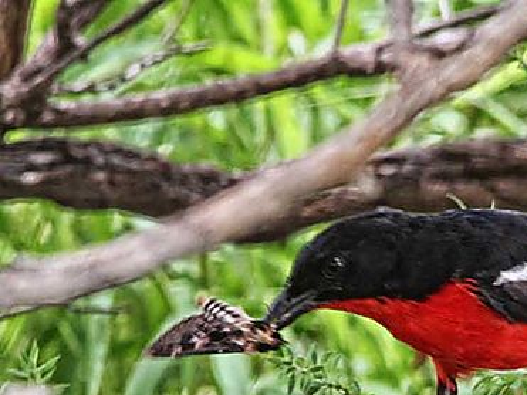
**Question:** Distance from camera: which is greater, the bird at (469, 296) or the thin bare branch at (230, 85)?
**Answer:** thin bare branch

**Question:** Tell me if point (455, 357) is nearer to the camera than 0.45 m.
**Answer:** nope

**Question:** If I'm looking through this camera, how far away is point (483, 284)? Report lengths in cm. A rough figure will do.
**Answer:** 97

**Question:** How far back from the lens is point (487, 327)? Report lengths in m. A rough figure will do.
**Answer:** 0.98

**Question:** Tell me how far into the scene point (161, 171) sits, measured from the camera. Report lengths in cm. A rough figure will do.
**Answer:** 134

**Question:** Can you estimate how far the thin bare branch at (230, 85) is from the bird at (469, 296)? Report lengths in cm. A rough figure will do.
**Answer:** 38

